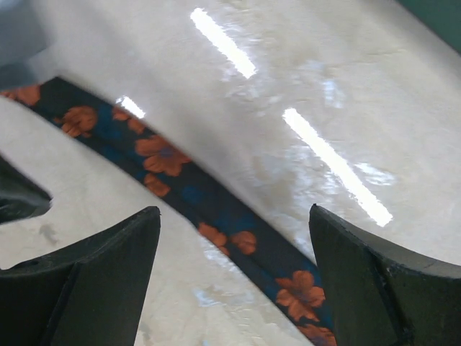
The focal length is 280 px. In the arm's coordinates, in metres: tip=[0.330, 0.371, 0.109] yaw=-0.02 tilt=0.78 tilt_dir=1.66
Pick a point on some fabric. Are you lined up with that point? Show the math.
Fabric: pixel (287, 277)
Going straight down, the gripper lands at: (246, 187)
Error right in the image: about 0.036 m
Error up in the image: about -0.075 m
Image right, in the arm's axes = (cos(yaw), sin(yaw)) = (cos(-0.02), sin(-0.02)) = (1.000, -0.020)
Image up, in the arm's axes = (-sin(yaw), cos(yaw)) = (0.020, 1.000)
Move = error right * image right + error up * image up = 0.036 * (1.000, -0.020) + (-0.075) * (0.020, 1.000) = (0.034, -0.076) m
Target = tip + move = (0.330, 0.371) + (0.034, -0.076) = (0.364, 0.295) m
Length of the move = sqrt(0.034^2 + (-0.076)^2) = 0.083 m
Lined up (within 0.02 m)? 0.083 >= 0.02, so no
